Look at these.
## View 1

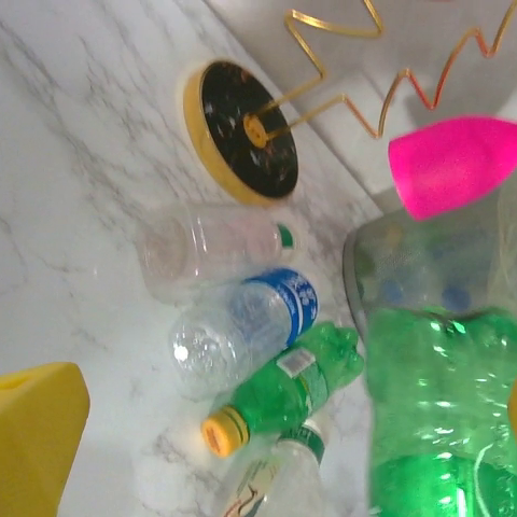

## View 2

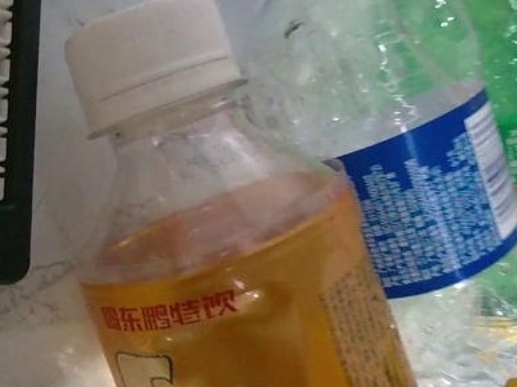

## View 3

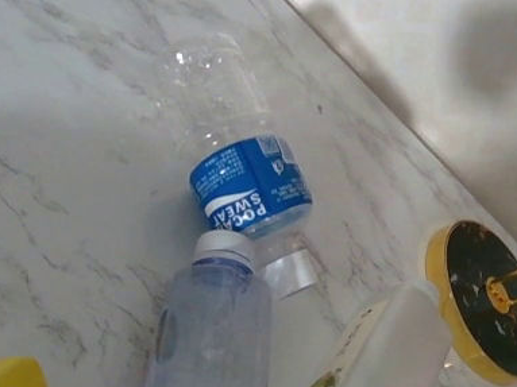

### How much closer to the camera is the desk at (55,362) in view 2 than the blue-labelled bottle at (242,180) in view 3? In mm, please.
174 mm

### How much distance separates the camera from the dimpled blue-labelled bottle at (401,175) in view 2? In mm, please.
128 mm

